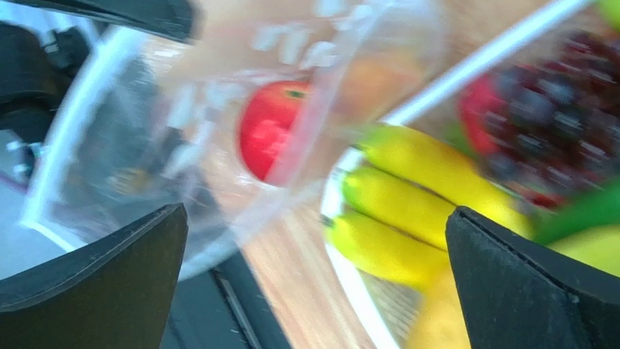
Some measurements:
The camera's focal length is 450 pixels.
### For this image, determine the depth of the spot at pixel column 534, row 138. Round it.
The spot at pixel column 534, row 138 has a depth from the camera of 24cm.

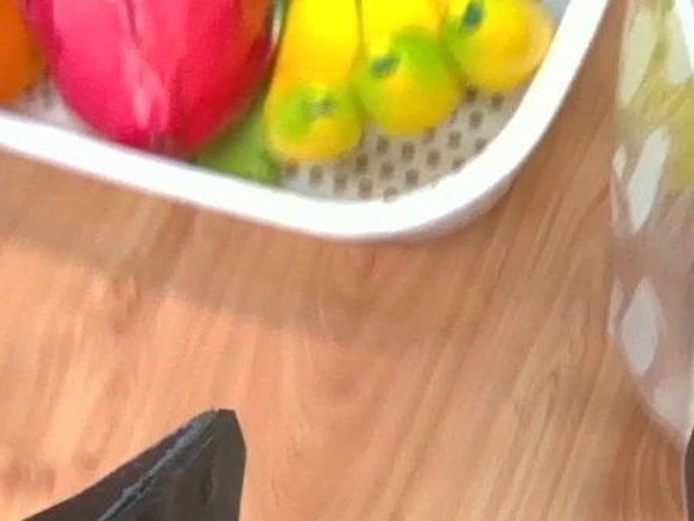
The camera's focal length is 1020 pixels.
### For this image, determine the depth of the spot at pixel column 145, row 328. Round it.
The spot at pixel column 145, row 328 has a depth from the camera of 46cm.

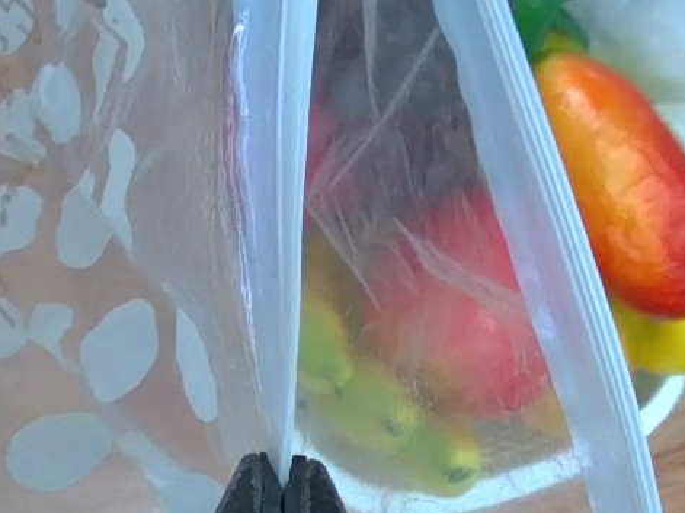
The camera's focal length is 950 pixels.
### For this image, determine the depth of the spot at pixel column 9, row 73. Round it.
The spot at pixel column 9, row 73 has a depth from the camera of 38cm.

